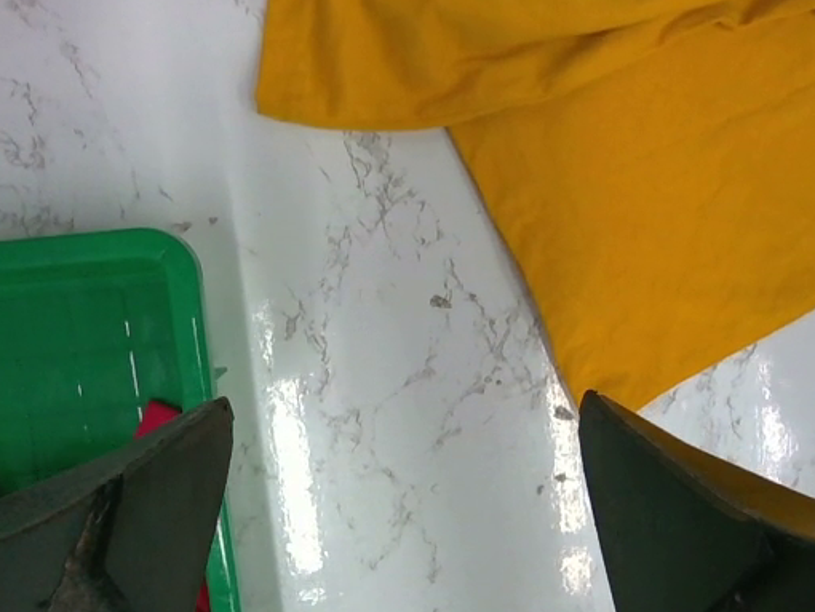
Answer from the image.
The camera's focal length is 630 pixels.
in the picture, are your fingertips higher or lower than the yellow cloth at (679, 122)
Lower.
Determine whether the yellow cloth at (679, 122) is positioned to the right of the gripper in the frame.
Yes.
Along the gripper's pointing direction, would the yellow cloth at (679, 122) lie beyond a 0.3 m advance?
No.
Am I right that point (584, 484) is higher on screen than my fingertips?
No.
